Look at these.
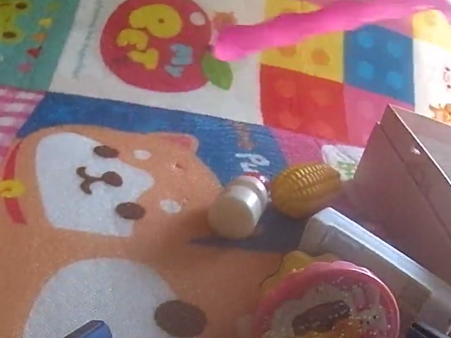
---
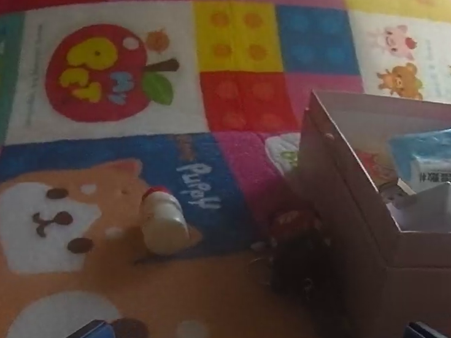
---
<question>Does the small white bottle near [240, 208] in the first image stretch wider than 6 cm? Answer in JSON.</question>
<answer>{"value": false}</answer>
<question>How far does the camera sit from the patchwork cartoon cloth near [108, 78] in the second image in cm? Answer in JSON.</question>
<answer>{"value_cm": 45.6}</answer>
